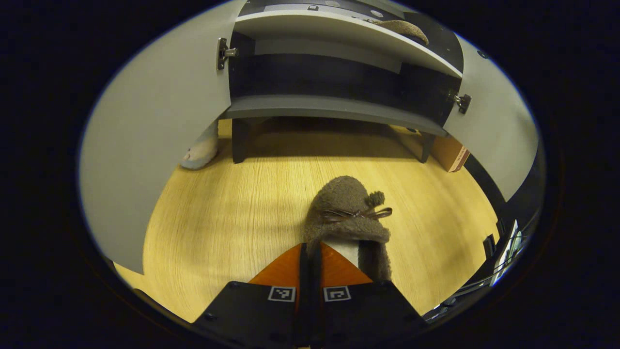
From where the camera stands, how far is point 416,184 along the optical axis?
0.29 m

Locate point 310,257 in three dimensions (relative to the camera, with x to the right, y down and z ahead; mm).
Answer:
(2, 70, 106)

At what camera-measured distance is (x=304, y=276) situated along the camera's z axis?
7.5 centimetres

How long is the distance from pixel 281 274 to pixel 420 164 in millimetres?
439

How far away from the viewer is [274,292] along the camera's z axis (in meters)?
0.05

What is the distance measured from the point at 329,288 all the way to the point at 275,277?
0.03 meters

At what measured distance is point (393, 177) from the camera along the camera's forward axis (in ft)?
0.99

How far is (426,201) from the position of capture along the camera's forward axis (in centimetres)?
25.8

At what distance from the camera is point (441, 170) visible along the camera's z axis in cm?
34.4

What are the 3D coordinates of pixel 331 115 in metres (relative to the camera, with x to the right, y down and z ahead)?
(0.035, -0.113, 0.226)

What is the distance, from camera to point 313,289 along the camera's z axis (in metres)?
0.06

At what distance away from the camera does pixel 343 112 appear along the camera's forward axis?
0.23 m
